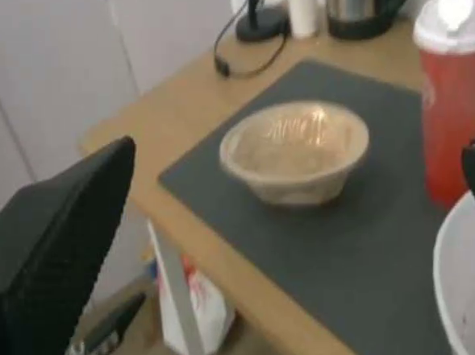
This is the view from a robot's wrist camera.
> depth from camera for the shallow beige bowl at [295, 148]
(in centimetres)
The depth is 59.8 centimetres.
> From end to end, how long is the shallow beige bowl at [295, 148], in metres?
0.205 metres.
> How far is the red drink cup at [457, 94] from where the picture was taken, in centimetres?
Roughly 42.8 centimetres.
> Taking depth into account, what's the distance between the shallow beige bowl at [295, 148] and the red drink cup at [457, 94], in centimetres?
Estimated: 24.1 centimetres.
